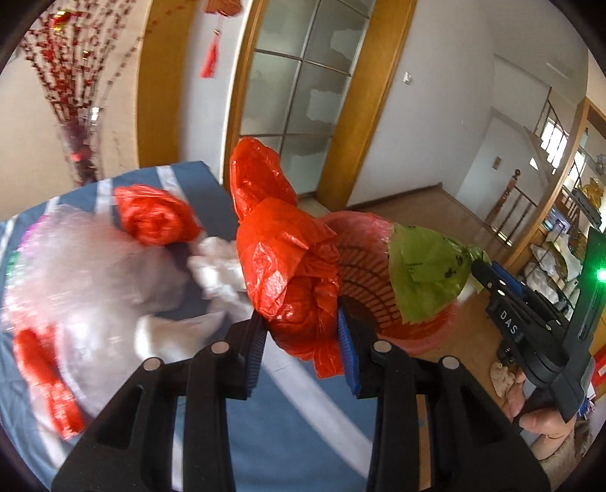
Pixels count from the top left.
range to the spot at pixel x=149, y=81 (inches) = 18.5
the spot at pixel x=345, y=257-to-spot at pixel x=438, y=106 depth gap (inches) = 46.7
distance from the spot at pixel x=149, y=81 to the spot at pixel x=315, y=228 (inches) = 31.3
